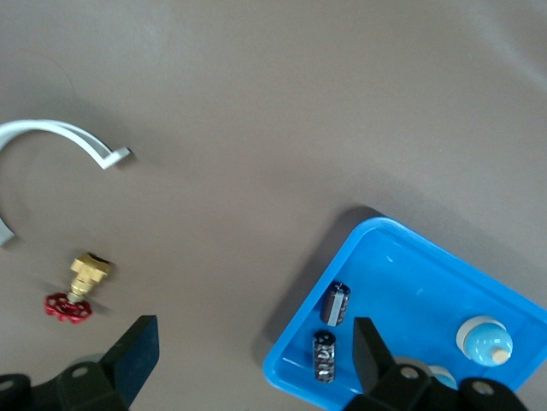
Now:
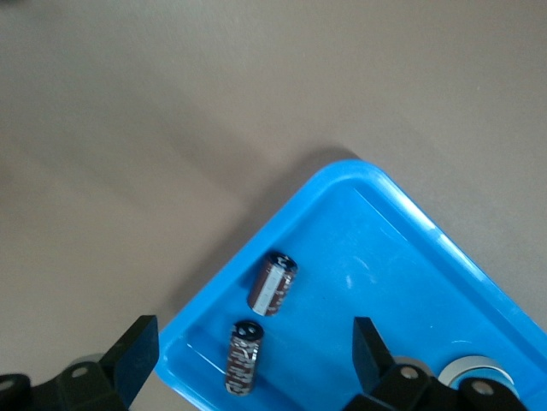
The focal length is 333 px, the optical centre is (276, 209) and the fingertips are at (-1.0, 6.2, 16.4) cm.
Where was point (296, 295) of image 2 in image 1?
[352, 308]
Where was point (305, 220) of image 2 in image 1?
[351, 259]
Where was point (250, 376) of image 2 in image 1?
[333, 367]
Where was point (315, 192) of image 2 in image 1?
[355, 241]
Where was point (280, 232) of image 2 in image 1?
[338, 270]
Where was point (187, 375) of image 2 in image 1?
[290, 379]
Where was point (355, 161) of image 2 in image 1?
[378, 218]
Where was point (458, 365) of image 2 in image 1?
[468, 324]
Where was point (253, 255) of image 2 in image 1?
[323, 288]
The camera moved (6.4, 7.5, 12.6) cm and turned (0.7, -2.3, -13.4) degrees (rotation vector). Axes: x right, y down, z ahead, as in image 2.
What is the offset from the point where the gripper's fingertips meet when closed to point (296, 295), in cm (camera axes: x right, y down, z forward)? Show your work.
In image 1: (352, 308)
Lens distortion: small
Corrected for the turn = (352, 308) rotated by (-0.7, 2.3, 13.4) degrees = (340, 330)
Parallax in x = 340 - 296 = 44 px
Pixels from centre = 340 - 276 = 64 px
Depth = (focal length * move right - pixels from centre * move ahead) / parallax = (333 * 6.4 - 64 * 12.6) / 44 = (2131.2 - 806.4) / 44 = 1324.8 / 44 = 30.1 cm
Right of the camera = (x - centre x) * depth / focal length = (296 - 276) * 30.1 / 333 = 1.8 cm
Down from the camera = (y - centre y) * depth / focal length = (295 - 209) * 30.1 / 333 = 7.8 cm
Offset = (right, down, depth) - fingertips = (1.8, 7.8, 30.1) - (-1.0, 6.2, 16.4) = (2.8, 1.6, 13.7) cm
Between the fingers? no
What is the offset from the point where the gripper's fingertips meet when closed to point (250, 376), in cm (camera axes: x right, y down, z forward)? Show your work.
In image 1: (333, 367)
Lens distortion: small
Corrected for the turn = (333, 367) rotated by (-0.7, 2.3, 13.4) degrees = (308, 383)
Parallax in x = 308 - 250 = 58 px
Pixels from centre = 308 - 276 = 32 px
Depth = (focal length * move right - pixels from centre * move ahead) / parallax = (333 * 6.4 - 32 * 12.6) / 58 = (2131.2 - 403.2) / 58 = 1728 / 58 = 29.8 cm
Right of the camera ~ -2.3 cm
Down from the camera ~ 15.1 cm
Offset = (right, down, depth) - fingertips = (-2.3, 15.1, 29.8) - (-1.0, 6.2, 16.4) = (-1.3, 8.9, 13.4) cm
Between the fingers? no
